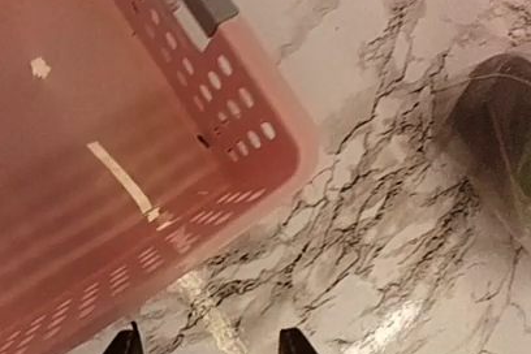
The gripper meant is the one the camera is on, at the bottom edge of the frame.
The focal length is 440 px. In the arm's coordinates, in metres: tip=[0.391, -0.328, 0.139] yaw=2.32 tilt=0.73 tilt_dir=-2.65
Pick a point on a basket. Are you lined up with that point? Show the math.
Basket: at (37, 117)
Going straight down, the gripper lands at: (158, 291)
Offset right in the image ≈ -0.064 m
Offset up in the image ≈ 0.087 m
Image right, in the arm's axes = (cos(yaw), sin(yaw)) = (cos(2.32), sin(2.32)) = (-0.681, 0.732)
Image up, in the arm's axes = (-sin(yaw), cos(yaw)) = (-0.732, -0.681)
Move = offset right × image right + offset up × image up = -0.064 × (-0.681, 0.732) + 0.087 × (-0.732, -0.681) = (-0.020, -0.106) m
Goal = tip + move = (0.391, -0.328) + (-0.020, -0.106) = (0.371, -0.434) m
Length of the move = √((-0.020)² + (-0.106)²) = 0.108 m
Lined up (within 0.02 m)? 0.108 ≥ 0.02, so no
